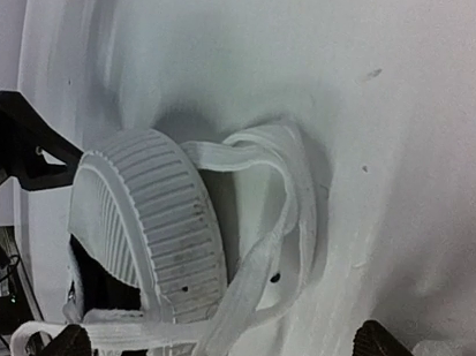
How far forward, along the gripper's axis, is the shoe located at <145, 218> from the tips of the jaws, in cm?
3.8
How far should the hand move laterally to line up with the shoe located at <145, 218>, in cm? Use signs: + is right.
-2.7
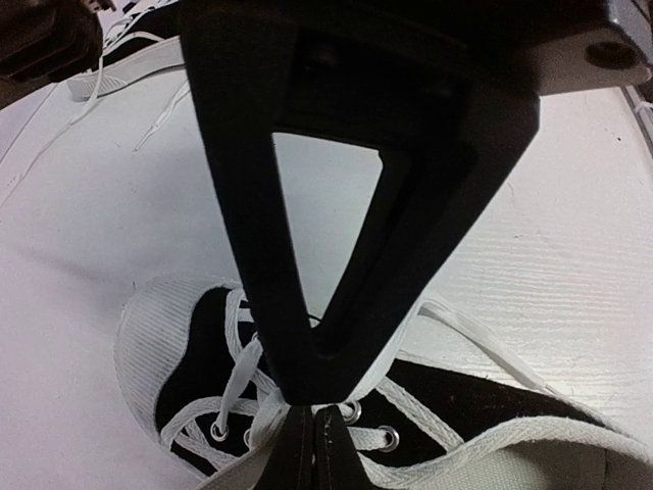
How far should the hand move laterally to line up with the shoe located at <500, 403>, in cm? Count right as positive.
+5.3
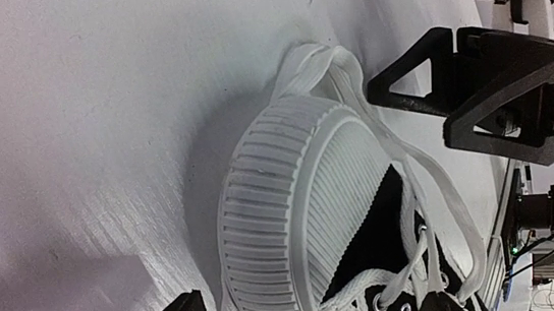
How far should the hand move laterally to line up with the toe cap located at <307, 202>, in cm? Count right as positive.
-0.4
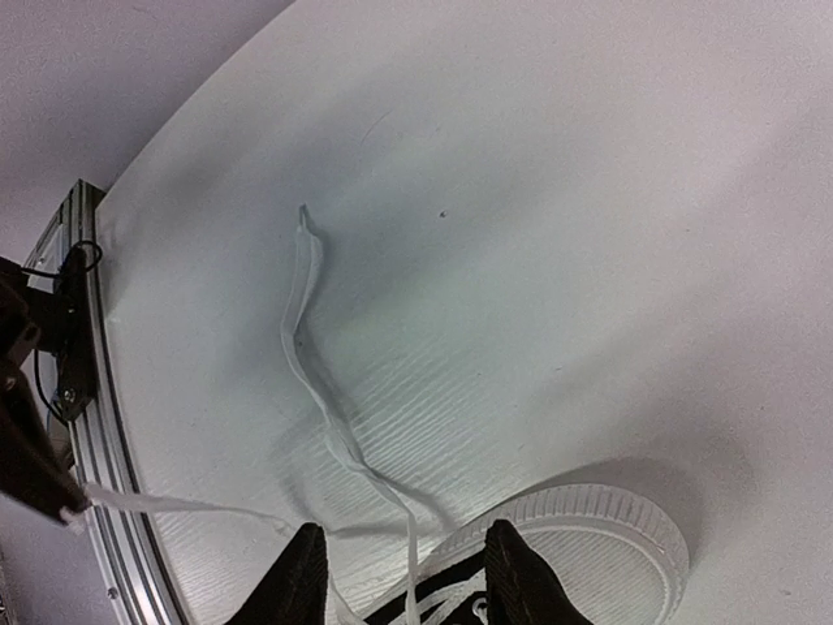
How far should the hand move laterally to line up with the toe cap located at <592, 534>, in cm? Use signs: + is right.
+7.1
